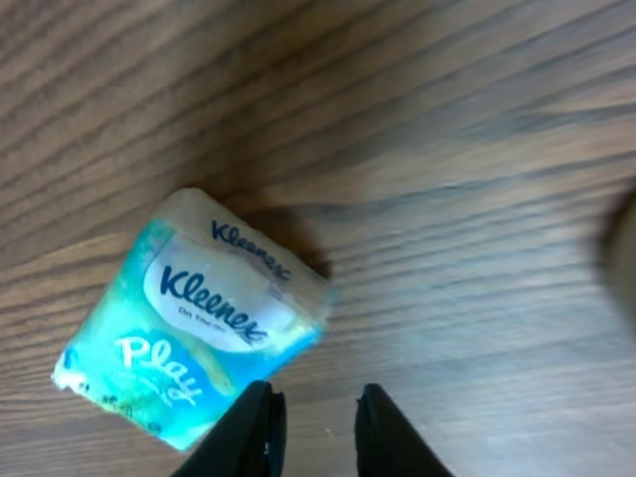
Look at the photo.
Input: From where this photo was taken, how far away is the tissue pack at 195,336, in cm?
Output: 11.7
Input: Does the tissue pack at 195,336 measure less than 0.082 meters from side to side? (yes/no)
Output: Yes
